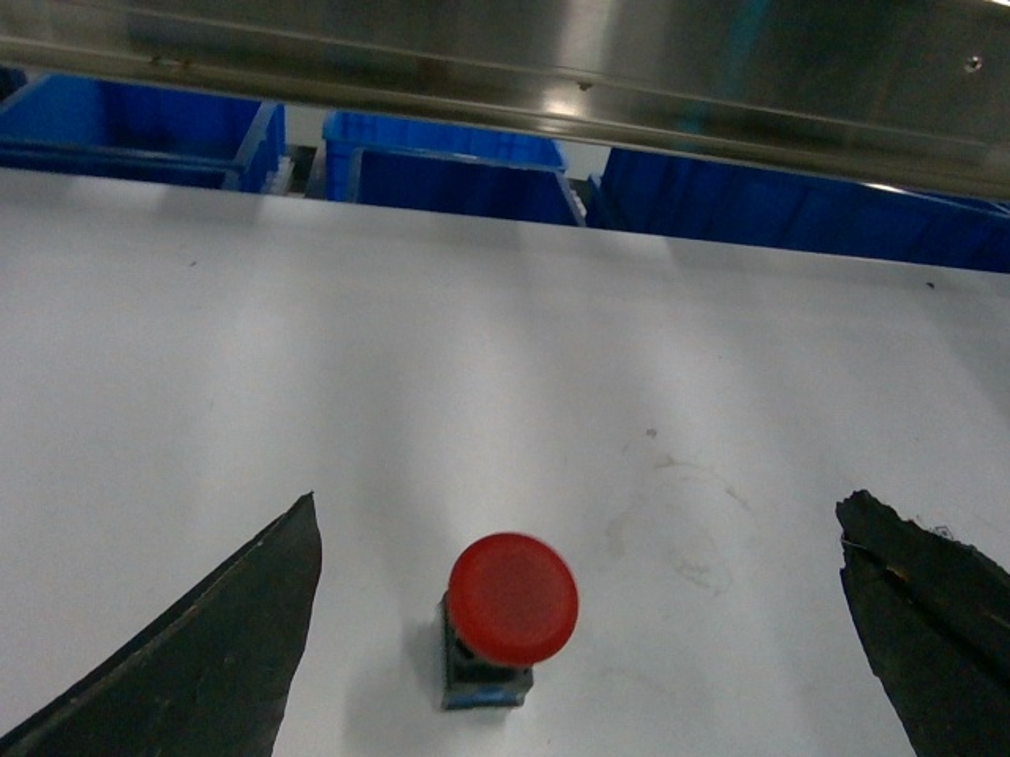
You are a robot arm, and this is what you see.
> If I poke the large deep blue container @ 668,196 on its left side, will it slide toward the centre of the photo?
No.
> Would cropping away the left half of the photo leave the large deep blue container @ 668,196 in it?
Yes.
